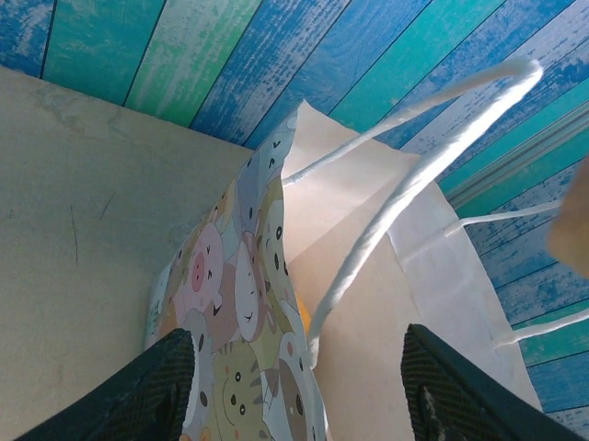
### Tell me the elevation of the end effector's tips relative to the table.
27.8 cm

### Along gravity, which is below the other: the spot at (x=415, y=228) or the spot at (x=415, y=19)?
The spot at (x=415, y=228)

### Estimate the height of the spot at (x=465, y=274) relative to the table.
26.0 cm

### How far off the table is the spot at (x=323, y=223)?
17.4 cm

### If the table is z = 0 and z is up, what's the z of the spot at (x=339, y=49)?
20.1 cm

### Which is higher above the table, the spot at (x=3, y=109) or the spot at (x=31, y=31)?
The spot at (x=31, y=31)

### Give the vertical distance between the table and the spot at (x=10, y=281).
0.0 cm

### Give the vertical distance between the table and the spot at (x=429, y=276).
23.6 cm

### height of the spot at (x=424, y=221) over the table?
25.1 cm

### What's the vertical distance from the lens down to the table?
35.4 cm

